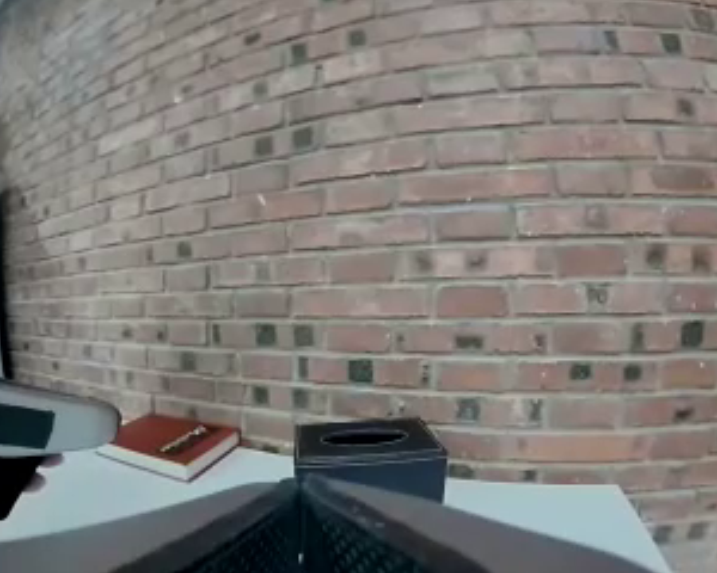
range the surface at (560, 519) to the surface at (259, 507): 19.6 inches
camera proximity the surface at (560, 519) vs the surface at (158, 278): The surface at (560, 519)
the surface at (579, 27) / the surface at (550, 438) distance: 26.0 inches
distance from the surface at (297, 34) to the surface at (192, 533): 29.9 inches
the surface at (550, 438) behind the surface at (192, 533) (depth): 17.6 inches
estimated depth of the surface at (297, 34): 23.6 inches
